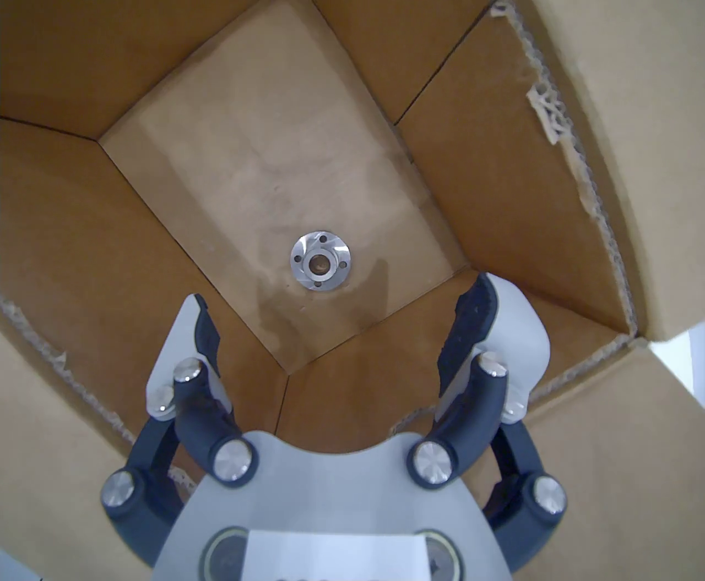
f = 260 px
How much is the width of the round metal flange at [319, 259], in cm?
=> 5.4 cm
